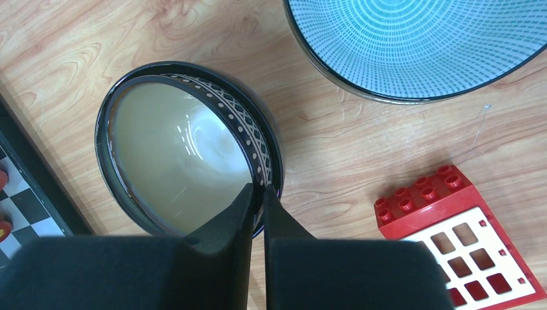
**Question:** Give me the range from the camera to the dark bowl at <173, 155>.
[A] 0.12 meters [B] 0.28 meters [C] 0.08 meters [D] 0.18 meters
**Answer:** [D]

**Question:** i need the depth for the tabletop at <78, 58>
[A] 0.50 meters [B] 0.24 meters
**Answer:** [B]

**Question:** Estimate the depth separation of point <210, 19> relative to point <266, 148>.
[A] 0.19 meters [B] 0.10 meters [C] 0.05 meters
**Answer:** [C]

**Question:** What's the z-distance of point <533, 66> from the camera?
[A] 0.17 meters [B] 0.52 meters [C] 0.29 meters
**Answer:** [A]

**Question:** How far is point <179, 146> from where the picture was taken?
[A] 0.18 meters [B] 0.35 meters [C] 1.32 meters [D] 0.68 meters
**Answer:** [A]

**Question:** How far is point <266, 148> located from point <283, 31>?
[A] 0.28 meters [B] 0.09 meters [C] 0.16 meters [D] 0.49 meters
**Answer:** [B]

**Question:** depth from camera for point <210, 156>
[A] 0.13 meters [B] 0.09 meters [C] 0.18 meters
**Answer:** [C]

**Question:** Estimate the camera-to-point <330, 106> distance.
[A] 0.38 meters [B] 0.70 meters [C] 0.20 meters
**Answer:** [C]

